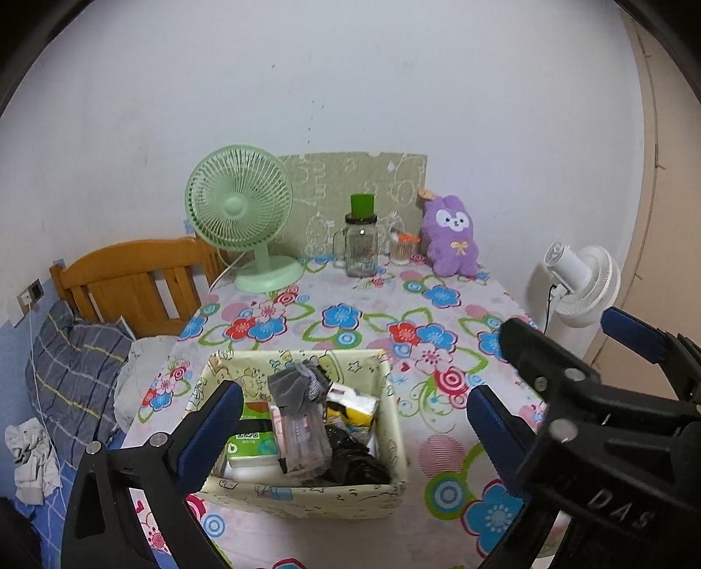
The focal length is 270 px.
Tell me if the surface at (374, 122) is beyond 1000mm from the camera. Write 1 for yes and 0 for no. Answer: 0
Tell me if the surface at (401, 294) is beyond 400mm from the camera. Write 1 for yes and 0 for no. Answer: 1
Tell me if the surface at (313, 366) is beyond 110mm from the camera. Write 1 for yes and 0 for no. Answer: 1
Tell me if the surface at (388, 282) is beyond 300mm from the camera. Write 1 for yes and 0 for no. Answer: 1
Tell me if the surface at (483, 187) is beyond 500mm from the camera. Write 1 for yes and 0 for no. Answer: 1
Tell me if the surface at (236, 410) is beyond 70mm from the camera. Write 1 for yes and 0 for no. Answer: 1
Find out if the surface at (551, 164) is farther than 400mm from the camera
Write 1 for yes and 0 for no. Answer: 1
